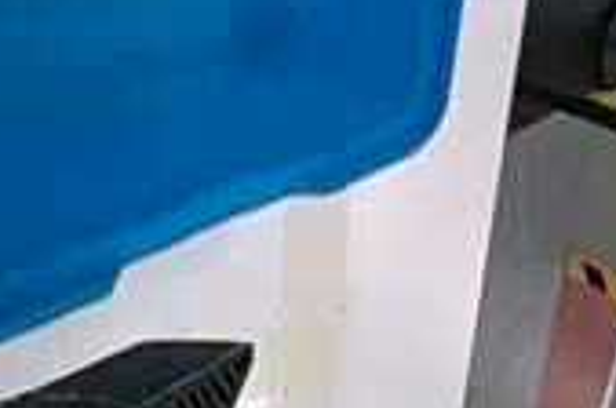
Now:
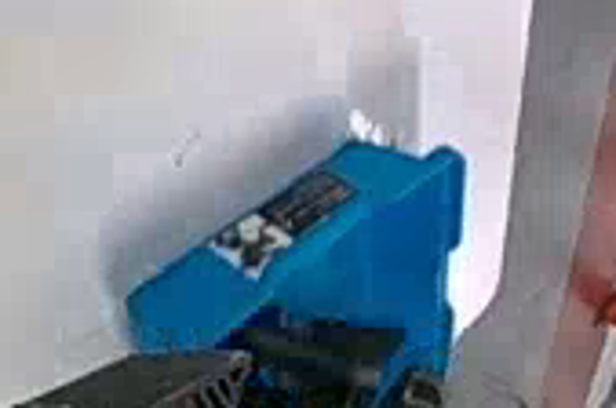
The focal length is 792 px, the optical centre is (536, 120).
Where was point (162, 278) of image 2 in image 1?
out of view
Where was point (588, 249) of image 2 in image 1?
out of view
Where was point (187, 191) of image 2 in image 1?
out of view
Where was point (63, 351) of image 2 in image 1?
out of view
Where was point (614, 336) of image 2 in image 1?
out of view
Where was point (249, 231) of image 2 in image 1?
out of view
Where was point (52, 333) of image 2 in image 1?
out of view
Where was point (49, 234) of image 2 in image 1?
out of view
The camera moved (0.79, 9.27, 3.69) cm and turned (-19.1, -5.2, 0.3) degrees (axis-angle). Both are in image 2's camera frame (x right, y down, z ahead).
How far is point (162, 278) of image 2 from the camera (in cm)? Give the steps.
Same point in image 1: out of view, so can't triangulate
Depth ≈ 44.7 cm
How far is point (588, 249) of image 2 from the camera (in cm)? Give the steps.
Same point in image 1: out of view, so can't triangulate
Depth ≈ 417.9 cm
